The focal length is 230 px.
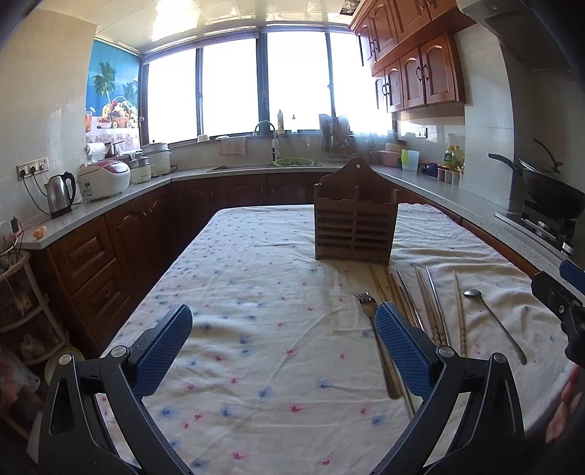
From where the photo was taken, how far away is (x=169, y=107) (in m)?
1.88

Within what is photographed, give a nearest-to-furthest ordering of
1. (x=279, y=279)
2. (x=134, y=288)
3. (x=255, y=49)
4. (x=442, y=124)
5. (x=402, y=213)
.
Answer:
1. (x=279, y=279)
2. (x=402, y=213)
3. (x=134, y=288)
4. (x=442, y=124)
5. (x=255, y=49)

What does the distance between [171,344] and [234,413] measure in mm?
134

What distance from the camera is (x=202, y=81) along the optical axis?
5.864ft

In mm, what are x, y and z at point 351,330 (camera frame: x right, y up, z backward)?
(85, -110, -249)

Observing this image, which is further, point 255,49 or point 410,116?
point 255,49

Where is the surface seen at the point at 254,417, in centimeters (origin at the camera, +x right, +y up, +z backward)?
(-2.4, -15.7, -15.3)

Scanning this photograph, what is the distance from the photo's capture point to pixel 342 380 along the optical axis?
0.19m

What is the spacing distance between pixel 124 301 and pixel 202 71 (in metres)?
2.20

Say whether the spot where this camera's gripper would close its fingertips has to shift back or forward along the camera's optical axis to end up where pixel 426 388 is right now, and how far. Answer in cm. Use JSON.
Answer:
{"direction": "back", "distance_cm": 7.9}

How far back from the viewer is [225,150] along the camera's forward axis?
1.88 meters

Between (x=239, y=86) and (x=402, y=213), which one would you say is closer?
(x=402, y=213)

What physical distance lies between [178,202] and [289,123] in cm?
119.6

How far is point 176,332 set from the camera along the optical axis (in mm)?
87

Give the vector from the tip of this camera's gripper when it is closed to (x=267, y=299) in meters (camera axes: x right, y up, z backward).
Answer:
(-0.019, -0.050, -0.186)

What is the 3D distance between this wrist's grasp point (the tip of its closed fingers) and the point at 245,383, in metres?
0.13

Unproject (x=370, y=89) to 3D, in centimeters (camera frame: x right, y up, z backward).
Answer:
(84.8, 142.3, -166.9)

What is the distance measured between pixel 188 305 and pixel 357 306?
0.24 meters

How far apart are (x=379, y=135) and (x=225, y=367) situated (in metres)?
2.16

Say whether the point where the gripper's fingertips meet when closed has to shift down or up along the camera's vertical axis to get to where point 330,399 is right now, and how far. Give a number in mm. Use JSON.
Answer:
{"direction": "down", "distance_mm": 113}

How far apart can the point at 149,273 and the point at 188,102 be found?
1.76 m

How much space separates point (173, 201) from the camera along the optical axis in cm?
152.2

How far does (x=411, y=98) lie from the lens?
1.11 meters

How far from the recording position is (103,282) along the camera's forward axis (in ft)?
2.62

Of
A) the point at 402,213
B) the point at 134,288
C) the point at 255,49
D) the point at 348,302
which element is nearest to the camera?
the point at 348,302

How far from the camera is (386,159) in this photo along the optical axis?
5.440 ft

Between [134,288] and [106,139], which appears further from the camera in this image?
[106,139]
